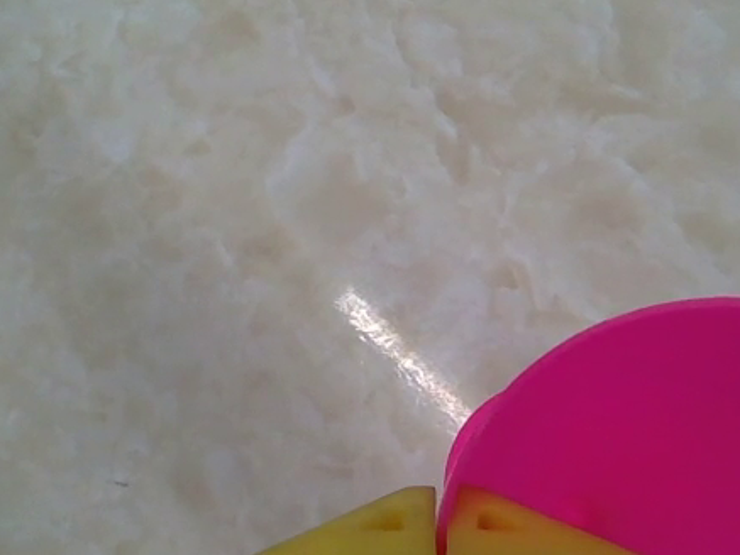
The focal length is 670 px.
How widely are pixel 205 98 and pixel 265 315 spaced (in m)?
0.125

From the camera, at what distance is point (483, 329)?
0.287 meters

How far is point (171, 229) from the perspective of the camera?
1.106 ft

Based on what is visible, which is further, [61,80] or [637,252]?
[61,80]

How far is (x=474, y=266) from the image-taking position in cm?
29.6

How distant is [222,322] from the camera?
0.316m

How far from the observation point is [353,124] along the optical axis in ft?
1.089

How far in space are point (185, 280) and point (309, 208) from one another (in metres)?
0.068

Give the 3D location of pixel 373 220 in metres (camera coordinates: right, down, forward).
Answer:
(0.002, -0.027, 0.314)

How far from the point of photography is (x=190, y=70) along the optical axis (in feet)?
1.193

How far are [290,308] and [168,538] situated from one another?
0.363ft

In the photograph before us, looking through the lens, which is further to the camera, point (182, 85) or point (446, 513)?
point (182, 85)

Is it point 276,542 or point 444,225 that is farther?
point 444,225

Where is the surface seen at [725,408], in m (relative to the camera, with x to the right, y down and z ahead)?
(0.058, 0.021, 0.103)

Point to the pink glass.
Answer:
(735, 486)

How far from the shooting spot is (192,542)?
0.290 m

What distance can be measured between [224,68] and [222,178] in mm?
65

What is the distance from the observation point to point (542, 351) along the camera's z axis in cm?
27.9
